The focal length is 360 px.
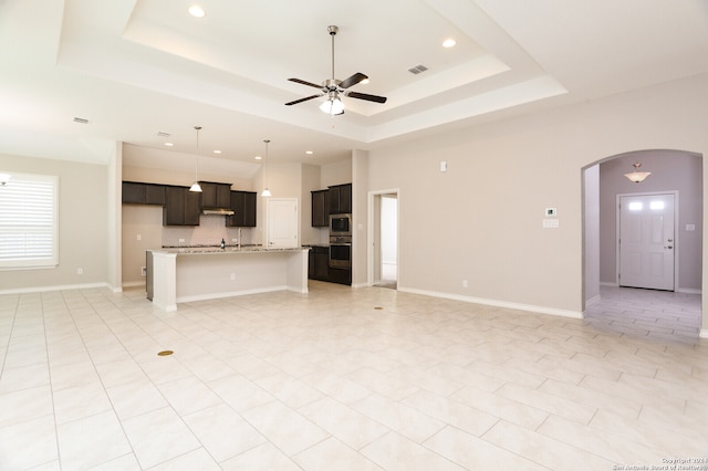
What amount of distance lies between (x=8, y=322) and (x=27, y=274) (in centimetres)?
292

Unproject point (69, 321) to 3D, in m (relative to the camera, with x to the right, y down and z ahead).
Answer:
(-3.83, 1.15, 4.81)

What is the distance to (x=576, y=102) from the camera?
4.93 m

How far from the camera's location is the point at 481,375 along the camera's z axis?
2.99 meters

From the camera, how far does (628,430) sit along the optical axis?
84.8 inches

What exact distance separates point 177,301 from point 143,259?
118 inches

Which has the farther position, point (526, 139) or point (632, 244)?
point (632, 244)

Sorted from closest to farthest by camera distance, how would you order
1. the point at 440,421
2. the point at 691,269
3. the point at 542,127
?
the point at 440,421, the point at 542,127, the point at 691,269

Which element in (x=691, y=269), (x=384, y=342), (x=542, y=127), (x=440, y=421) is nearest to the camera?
(x=440, y=421)

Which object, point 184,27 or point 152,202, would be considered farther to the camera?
point 152,202

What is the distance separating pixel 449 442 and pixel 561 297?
12.9 ft

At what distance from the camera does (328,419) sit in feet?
7.50

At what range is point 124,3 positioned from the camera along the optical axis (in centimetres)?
317

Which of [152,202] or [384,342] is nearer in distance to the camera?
[384,342]

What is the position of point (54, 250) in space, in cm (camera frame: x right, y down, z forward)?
(-609, 30, 727)

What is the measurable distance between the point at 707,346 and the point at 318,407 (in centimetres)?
414

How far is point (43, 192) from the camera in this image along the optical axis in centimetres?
720

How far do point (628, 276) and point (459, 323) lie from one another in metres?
5.52

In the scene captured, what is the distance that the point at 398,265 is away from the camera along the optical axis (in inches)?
285

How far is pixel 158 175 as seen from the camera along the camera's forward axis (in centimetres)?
838

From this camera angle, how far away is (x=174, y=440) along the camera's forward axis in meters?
2.05

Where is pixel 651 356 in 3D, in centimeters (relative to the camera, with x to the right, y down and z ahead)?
(286, 116, 344)

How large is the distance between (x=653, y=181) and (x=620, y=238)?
1.31 m
